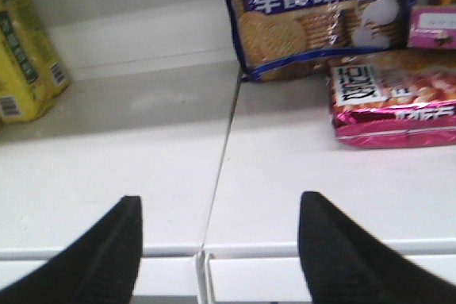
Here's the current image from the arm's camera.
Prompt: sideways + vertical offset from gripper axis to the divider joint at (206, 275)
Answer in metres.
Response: left 0.007 m; down 0.110 m

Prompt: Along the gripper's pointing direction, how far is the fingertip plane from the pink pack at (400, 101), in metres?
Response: ~0.166 m

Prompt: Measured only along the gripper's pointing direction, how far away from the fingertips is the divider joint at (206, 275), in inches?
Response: ~4.0 in

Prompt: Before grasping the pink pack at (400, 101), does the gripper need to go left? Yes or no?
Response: no

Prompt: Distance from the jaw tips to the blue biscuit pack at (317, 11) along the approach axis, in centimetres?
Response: ~32.1 cm

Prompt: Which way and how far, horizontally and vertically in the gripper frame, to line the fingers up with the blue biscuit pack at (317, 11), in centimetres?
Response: right 10.7 cm; up 3.6 cm

